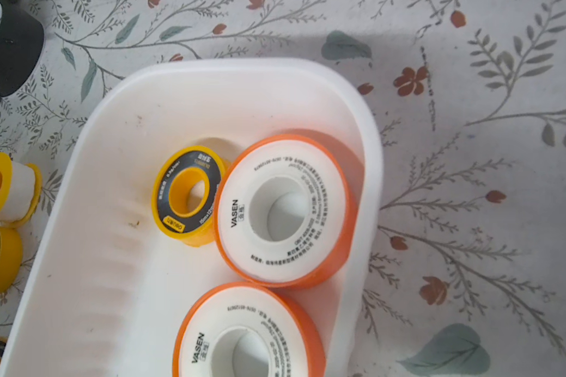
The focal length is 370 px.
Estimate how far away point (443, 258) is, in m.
0.166
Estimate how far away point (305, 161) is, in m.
0.180
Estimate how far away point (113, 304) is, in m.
0.230
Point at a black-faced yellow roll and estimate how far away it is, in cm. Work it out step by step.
Pixel: (194, 167)
Opposite edges: (178, 239), (196, 146)
Size in pixels = √((196 − 178)² + (239 − 146)²) = 95 px
Physical size ≈ 5.4 cm
Distance = focal length × physical size ÷ size in pixels = 370 × 5.4 ÷ 95 = 21.0 cm
